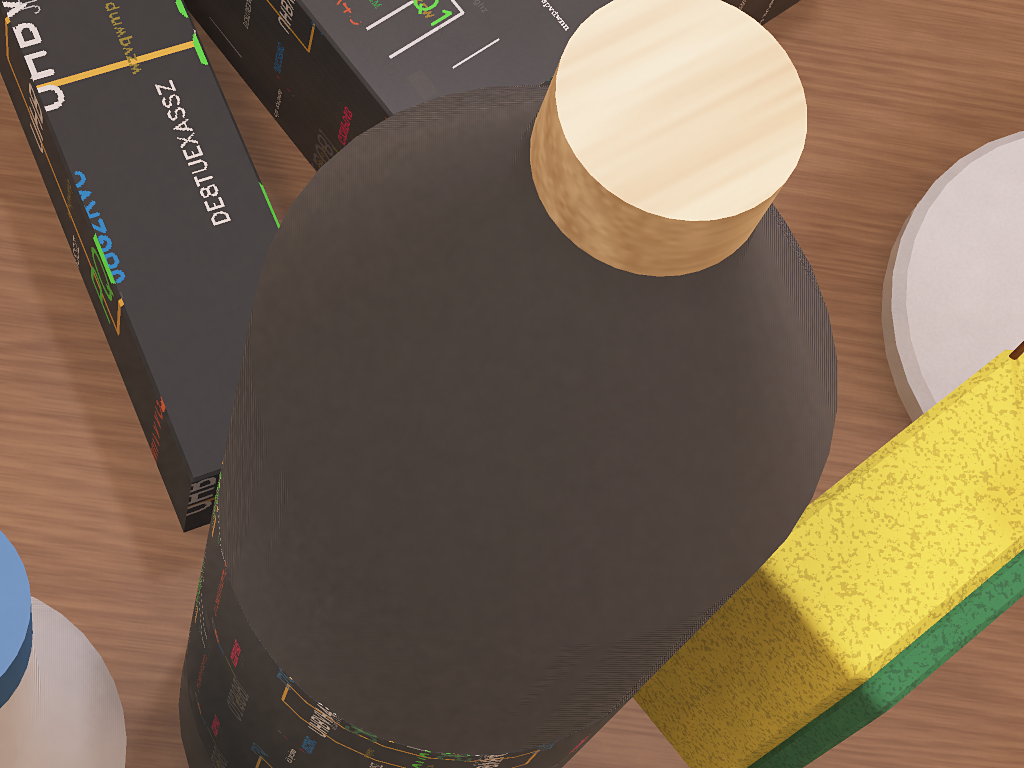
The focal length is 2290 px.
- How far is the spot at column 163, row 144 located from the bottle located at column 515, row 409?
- 27.5 centimetres.
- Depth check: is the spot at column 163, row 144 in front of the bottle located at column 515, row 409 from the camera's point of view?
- No.
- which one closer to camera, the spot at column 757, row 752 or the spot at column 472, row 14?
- The spot at column 757, row 752.
